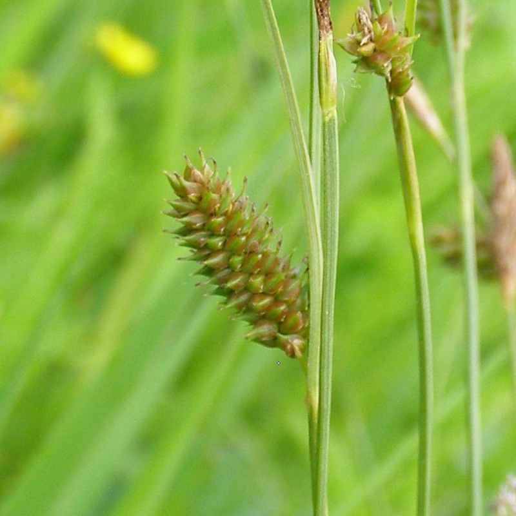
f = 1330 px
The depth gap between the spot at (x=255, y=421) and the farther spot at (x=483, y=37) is 9.5 centimetres.
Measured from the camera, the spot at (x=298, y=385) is 25.9 centimetres away.
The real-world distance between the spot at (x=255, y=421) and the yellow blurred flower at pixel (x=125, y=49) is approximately 9.9 centimetres.
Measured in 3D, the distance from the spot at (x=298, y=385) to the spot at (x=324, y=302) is 17.4 centimetres.
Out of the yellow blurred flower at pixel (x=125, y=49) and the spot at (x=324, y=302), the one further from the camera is the yellow blurred flower at pixel (x=125, y=49).
